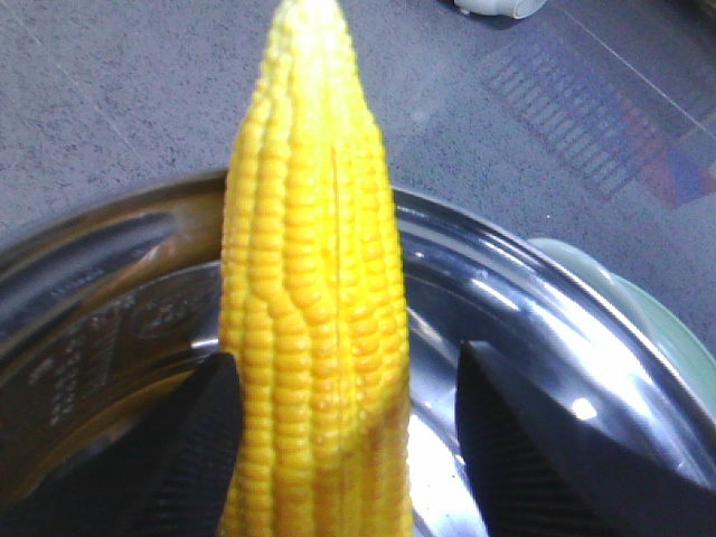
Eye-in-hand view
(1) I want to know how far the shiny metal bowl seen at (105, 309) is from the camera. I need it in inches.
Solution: about 5.3 inches
